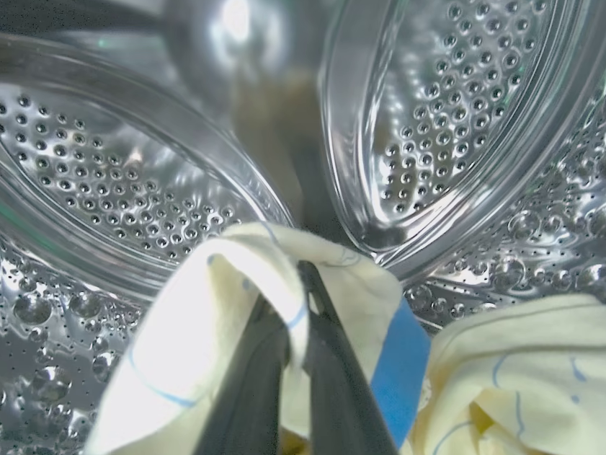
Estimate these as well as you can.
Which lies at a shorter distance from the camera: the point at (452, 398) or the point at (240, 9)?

the point at (452, 398)

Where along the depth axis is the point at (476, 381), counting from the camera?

6.2 in

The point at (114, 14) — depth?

9.2 in

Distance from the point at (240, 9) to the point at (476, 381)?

10.3 in

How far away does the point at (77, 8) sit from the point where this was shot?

9.0 in

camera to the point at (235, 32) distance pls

9.7 in

